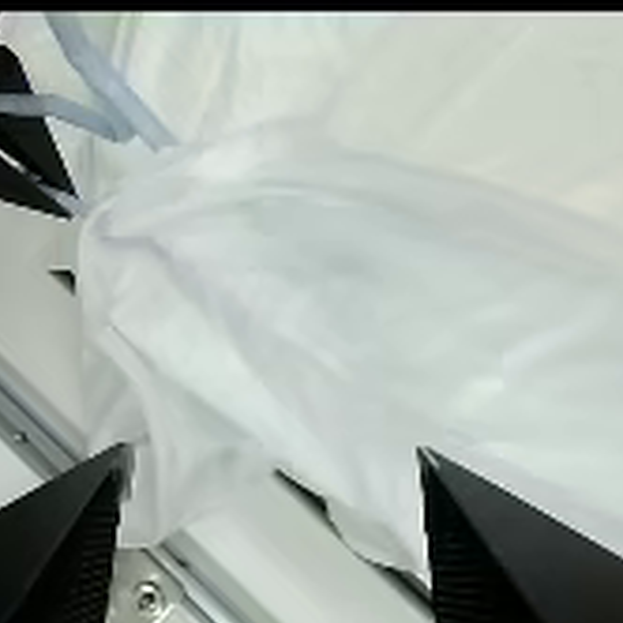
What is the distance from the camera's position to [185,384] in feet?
1.550

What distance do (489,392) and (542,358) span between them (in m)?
0.031

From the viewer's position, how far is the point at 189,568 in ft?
1.643

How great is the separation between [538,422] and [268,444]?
14.4 cm

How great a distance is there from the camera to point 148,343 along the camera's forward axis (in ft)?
1.565

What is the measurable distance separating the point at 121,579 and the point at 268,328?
18.4cm

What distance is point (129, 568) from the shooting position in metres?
0.508

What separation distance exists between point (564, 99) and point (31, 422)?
360 millimetres

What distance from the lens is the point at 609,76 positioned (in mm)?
436

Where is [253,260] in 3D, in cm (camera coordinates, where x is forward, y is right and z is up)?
(47.0, -3.2, 2.7)

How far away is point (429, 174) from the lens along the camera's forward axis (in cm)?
45.7

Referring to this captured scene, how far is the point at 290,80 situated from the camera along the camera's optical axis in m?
0.467

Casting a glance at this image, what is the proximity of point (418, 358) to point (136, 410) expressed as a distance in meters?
0.165

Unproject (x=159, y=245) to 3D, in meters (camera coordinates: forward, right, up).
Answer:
(0.475, -0.084, 0.036)

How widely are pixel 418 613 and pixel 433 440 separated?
96 mm

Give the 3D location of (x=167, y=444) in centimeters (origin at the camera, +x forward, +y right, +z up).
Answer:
(48.1, -8.2, -7.6)

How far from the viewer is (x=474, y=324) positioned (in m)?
0.450

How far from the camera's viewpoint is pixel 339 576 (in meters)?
0.474
